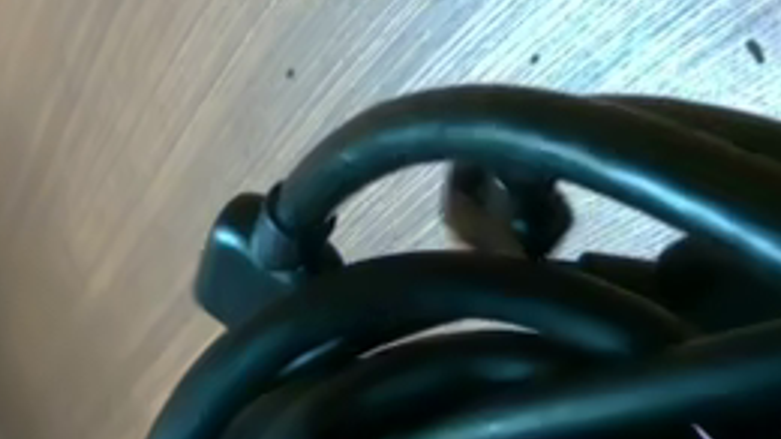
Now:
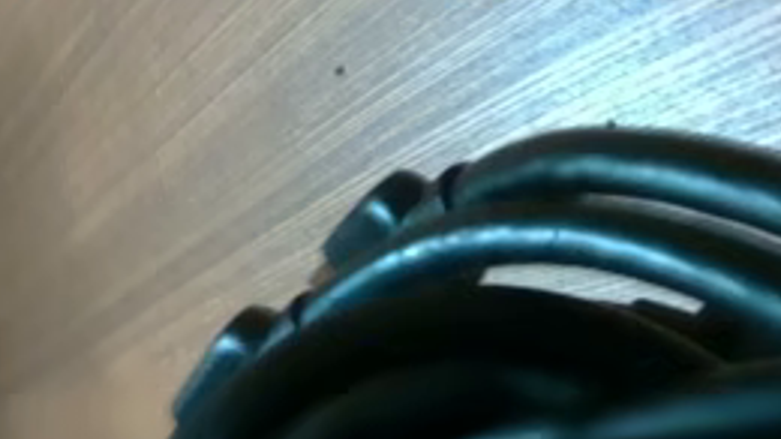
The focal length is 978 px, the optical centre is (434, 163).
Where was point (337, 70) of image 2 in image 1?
[288, 73]
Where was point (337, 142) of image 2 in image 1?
[303, 141]
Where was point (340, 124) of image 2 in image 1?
[302, 122]
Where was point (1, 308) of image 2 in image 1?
[38, 380]
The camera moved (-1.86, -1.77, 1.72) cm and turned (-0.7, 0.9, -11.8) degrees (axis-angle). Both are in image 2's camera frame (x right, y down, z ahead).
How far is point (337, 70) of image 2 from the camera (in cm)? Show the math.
Match in image 1: (288, 73)
Lens distortion: small
Corrected for the turn = (288, 73) rotated by (0.7, -0.9, 11.8) degrees = (295, 31)
Parallax in x = 295 - 337 = -42 px
Pixels from centre = 295 - 434 = -139 px
Depth = (focal length · move right - pixels from centre · move ahead) / parallax = (978 · (-1.86) - (-139) · 1.72) / (-42) = (-1819.08 - (-239.08)) / (-42) = -1580 / (-42) = 37.6 cm
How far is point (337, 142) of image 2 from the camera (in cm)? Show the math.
Match in image 1: (303, 141)
Lens distortion: small
Corrected for the turn = (303, 141) rotated by (0.7, -0.9, 11.8) degrees = (296, 101)
Parallax in x = 296 - 337 = -41 px
Pixels from centre = 296 - 434 = -138 px
Depth = (focal length · move right - pixels from centre · move ahead) / parallax = (978 · (-1.86) - (-138) · 1.72) / (-41) = (-1819.08 - (-237.36)) / (-41) = -1581.72 / (-41) = 38.6 cm
